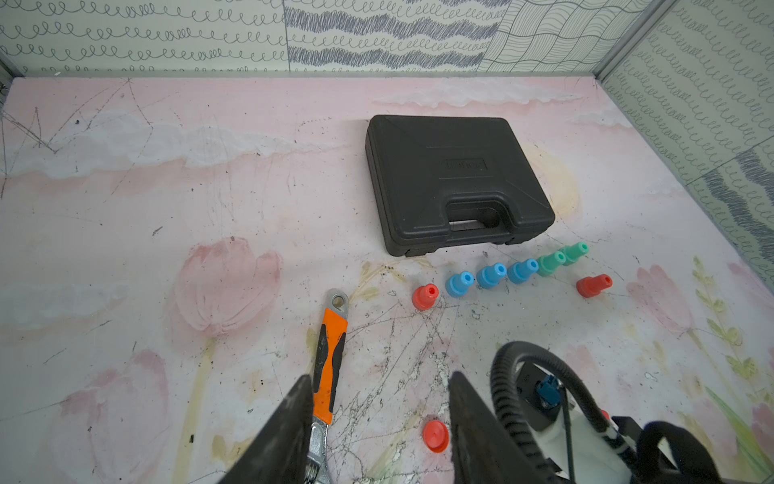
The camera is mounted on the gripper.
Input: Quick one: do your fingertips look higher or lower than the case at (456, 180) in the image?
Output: The fingertips are lower in the image.
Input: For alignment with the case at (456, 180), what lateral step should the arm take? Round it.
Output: Probably 10 centimetres right.
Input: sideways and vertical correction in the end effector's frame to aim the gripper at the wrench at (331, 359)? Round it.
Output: Move the gripper 5 centimetres left and 15 centimetres down.
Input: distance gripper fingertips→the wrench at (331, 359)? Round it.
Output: Something like 21 centimetres.
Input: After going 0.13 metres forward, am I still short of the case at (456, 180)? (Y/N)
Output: Y
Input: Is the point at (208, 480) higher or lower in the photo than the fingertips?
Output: The point at (208, 480) is lower in the photo.
